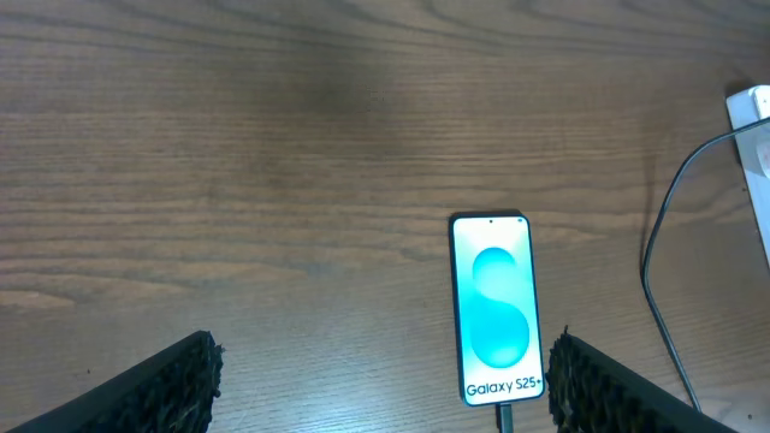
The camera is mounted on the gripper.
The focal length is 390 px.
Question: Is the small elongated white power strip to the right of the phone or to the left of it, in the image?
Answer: right

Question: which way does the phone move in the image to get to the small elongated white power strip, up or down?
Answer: up

